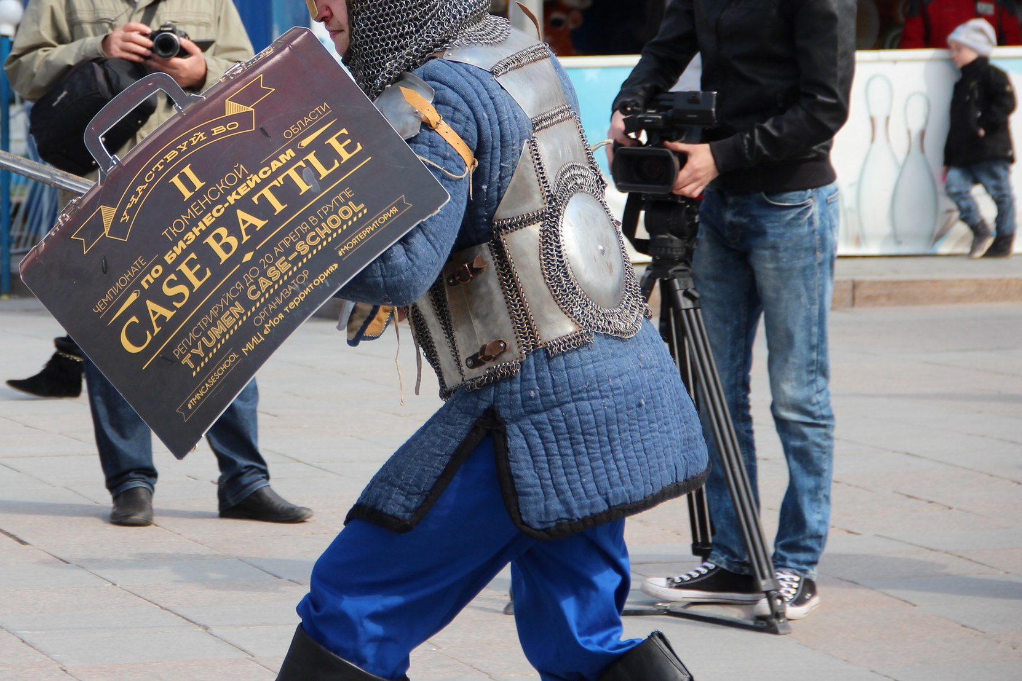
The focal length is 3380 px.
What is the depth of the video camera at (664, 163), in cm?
799.0
